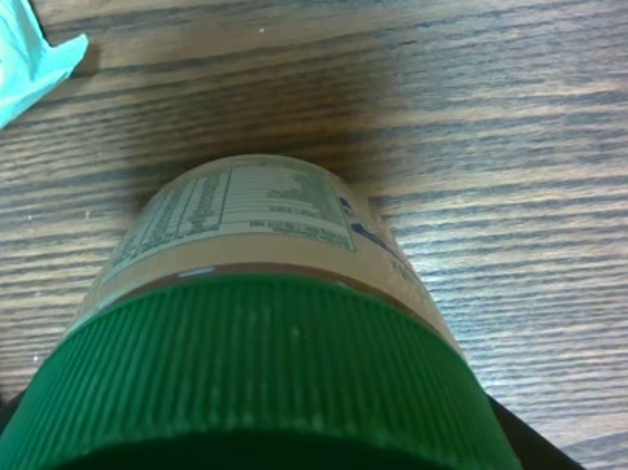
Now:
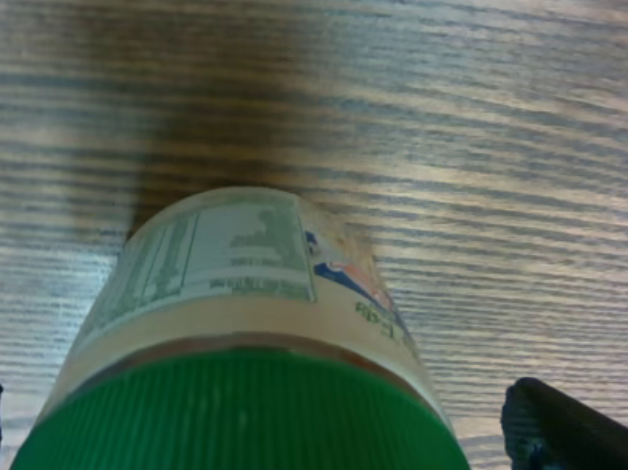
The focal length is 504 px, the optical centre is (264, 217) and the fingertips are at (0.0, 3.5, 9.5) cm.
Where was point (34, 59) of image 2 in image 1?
[108, 157]
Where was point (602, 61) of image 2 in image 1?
out of view
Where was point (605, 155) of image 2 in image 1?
out of view
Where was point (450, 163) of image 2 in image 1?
[512, 163]
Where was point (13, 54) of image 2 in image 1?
[91, 157]
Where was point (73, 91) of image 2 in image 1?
[145, 177]
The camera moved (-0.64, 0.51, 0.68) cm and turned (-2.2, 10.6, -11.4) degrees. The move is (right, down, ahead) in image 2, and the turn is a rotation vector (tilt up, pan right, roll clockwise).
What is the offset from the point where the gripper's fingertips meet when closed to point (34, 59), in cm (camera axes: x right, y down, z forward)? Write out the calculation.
In image 1: (108, 157)
Lens distortion: small
Corrected for the turn = (108, 157) rotated by (2.2, -10.6, 11.4) degrees = (16, 90)
Shift in y = 90 - 59 = 31 px
Pixels from centre = 90 - 217 = -127 px
Depth = (focal length × move down - pixels from centre × move ahead) / shift = (504 × 0.51 - (-127) × 0.68) / 31 = (257.04 - (-86.36)) / 31 = 343.4 / 31 = 11.1 cm
Right of the camera = (x - centre x) × depth / focal length = (34 - 264) × 11.1 / 504 = -5.1 cm
Down from the camera = (y - centre y) × depth / focal length = (59 - 217) × 11.1 / 504 = -3.5 cm
Offset = (right, down, depth) - fingertips = (-5.1, -3.5, 11.1) - (0.0, 3.5, 9.5) = (-5.1, -7.0, 1.6) cm
Is that point where the fingertips would close? no
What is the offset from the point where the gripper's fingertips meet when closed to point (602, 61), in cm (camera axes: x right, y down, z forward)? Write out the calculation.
In image 1: out of view, so can't triangulate
Estimated depth ≈ 10.9 cm
Right of the camera = (x - centre x) × depth / focal length = (602 - 264) × 10.9 / 504 = 7.3 cm
Down from the camera = (y - centre y) × depth / focal length = (61 - 217) × 10.9 / 504 = -3.4 cm
Offset = (right, down, depth) - fingertips = (7.3, -3.4, 10.9) - (0.0, 3.5, 9.5) = (7.3, -6.9, 1.4) cm
Is that point where the fingertips would close? no
